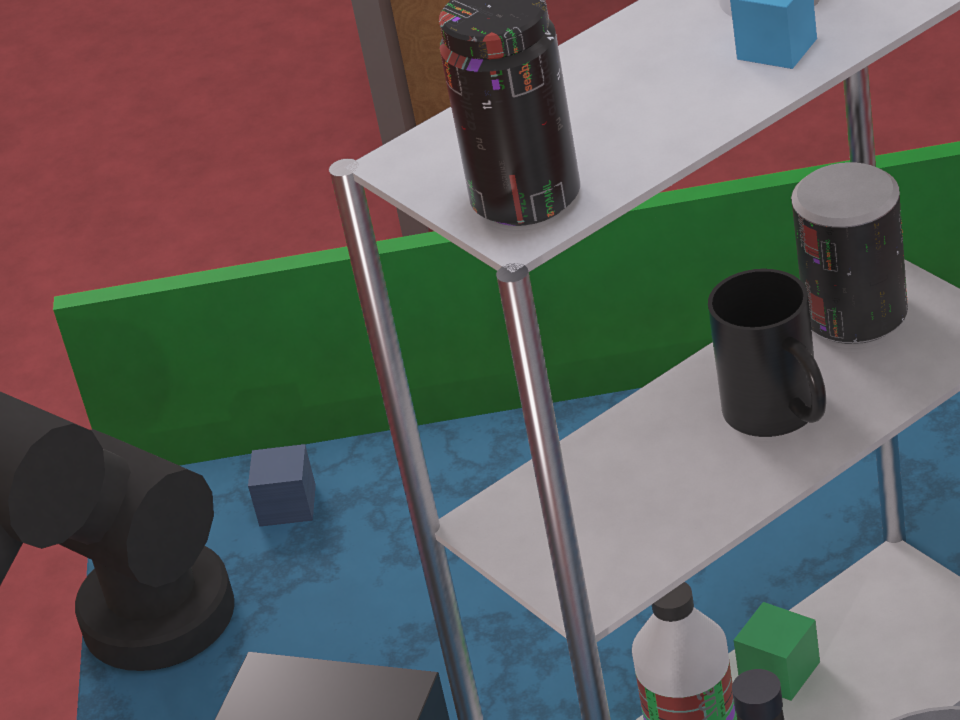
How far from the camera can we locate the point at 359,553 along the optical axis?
7.370 feet

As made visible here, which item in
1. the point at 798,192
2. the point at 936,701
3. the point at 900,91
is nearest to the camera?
the point at 798,192

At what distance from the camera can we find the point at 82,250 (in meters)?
4.279

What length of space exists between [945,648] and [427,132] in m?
0.672

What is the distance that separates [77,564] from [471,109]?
229.5 centimetres

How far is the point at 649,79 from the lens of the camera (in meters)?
1.640

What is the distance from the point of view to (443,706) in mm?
2007

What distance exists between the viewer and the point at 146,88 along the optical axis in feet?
15.226

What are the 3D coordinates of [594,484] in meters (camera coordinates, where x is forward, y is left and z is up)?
(1.806, -0.078, -0.084)

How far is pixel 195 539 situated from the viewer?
2144 mm

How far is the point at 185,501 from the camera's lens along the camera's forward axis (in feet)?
6.956

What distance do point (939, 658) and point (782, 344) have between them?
39.0 cm

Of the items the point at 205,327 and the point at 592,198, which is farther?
the point at 205,327

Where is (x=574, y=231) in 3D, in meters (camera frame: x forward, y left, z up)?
(1.527, -0.054, 0.074)

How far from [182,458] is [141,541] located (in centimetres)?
41.1

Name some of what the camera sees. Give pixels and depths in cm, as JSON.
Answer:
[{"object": "cube", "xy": [779, 646], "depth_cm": 201.1}, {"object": "jar", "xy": [509, 109], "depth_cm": 148.3}]

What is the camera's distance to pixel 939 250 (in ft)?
7.918

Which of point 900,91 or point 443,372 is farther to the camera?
point 900,91
